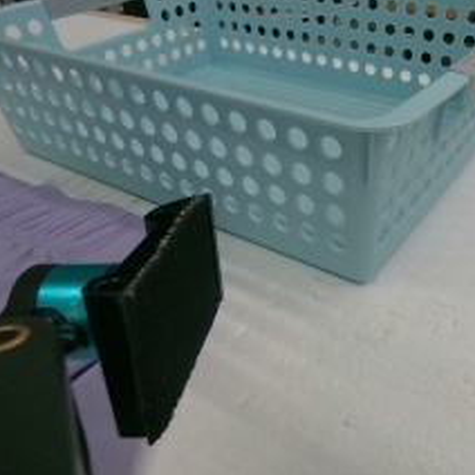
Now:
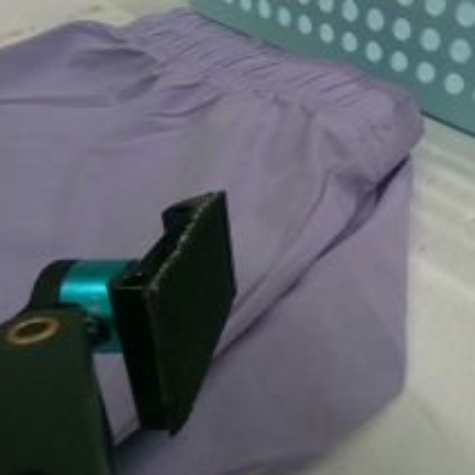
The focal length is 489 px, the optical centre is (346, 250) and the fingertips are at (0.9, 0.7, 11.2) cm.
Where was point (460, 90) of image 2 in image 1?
[238, 209]
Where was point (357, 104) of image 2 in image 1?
[106, 247]
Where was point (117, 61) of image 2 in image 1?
out of view
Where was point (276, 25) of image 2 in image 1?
[90, 161]
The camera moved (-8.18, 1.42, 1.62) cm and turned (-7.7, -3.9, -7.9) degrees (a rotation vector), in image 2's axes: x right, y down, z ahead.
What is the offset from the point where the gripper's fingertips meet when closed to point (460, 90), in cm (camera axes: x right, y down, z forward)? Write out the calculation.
Match in image 1: (238, 209)
Lens distortion: small
Corrected for the turn = (238, 209) rotated by (7.7, 3.9, 7.9) degrees = (282, 130)
Parallax in x = 282 - 460 = -178 px
Pixels from centre = 282 - 346 = -64 px
Depth = (focal length * move right - pixels from centre * move ahead) / parallax = (489 * (-8.18) - (-64) * 1.62) / (-178) = (-4000.02 - (-103.68)) / (-178) = -3896.34 / (-178) = 21.9 cm
Right of the camera = (x - centre x) * depth / focal length = (460 - 346) * 21.9 / 489 = 5.1 cm
Down from the camera = (y - centre y) * depth / focal length = (90 - 250) * 21.9 / 489 = -7.2 cm
From the fingertips = (right, down, depth) - fingertips = (5.1, -7.2, 21.9) - (0.9, 0.7, 11.2) = (4.2, -7.9, 10.7) cm
Would closing now pinch that exact spot? no
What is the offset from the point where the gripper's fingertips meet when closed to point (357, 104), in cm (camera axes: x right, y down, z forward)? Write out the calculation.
Match in image 1: (106, 247)
Lens distortion: small
Corrected for the turn = (106, 247) rotated by (7.7, 3.9, 7.9) degrees = (150, 152)
Parallax in x = 150 - 357 = -207 px
Pixels from centre = 150 - 346 = -196 px
Depth = (focal length * move right - pixels from centre * move ahead) / parallax = (489 * (-8.18) - (-196) * 1.62) / (-207) = (-4000.02 - (-317.52)) / (-207) = -3682.5 / (-207) = 17.8 cm
Right of the camera = (x - centre x) * depth / focal length = (357 - 346) * 17.8 / 489 = 0.4 cm
Down from the camera = (y - centre y) * depth / focal length = (104 - 250) * 17.8 / 489 = -5.3 cm
From the fingertips = (right, down, depth) - fingertips = (0.4, -5.3, 17.8) - (0.9, 0.7, 11.2) = (-0.5, -6.0, 6.6) cm
Would closing now pinch that exact spot? no
